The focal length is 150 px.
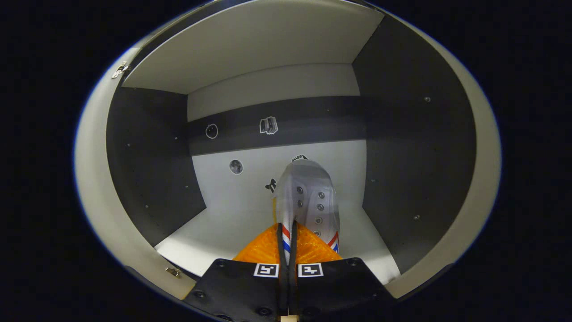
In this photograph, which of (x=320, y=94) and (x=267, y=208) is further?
(x=267, y=208)

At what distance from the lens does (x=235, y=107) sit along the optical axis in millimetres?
323

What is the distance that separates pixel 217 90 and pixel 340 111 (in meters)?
0.337

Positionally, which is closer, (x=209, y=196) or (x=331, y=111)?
(x=331, y=111)

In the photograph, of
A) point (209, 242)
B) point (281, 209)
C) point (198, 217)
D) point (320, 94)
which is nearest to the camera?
point (281, 209)

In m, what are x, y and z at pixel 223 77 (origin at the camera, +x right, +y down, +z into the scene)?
(-0.174, -0.271, 0.290)

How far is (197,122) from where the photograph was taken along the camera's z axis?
34.3cm

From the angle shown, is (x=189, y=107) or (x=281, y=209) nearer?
(x=281, y=209)

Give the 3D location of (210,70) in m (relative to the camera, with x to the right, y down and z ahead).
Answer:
(-0.187, -0.260, 0.234)

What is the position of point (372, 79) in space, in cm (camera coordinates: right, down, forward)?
(16.4, -18.3, 18.3)

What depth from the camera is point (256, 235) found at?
27.4cm

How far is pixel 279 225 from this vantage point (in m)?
0.126

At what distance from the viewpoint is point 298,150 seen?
1.079 ft

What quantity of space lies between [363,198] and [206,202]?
1.602ft

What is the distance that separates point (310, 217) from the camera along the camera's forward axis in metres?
0.145

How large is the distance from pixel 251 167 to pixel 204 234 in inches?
9.26

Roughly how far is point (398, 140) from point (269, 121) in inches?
10.84

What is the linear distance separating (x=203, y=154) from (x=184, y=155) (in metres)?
0.063

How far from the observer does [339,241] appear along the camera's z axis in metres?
0.225

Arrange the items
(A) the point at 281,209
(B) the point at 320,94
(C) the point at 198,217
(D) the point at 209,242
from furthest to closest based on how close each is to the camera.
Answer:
(C) the point at 198,217, (B) the point at 320,94, (D) the point at 209,242, (A) the point at 281,209

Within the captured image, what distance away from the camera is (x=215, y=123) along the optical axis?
0.339m

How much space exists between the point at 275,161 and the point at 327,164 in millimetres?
126

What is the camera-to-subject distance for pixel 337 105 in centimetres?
29.0
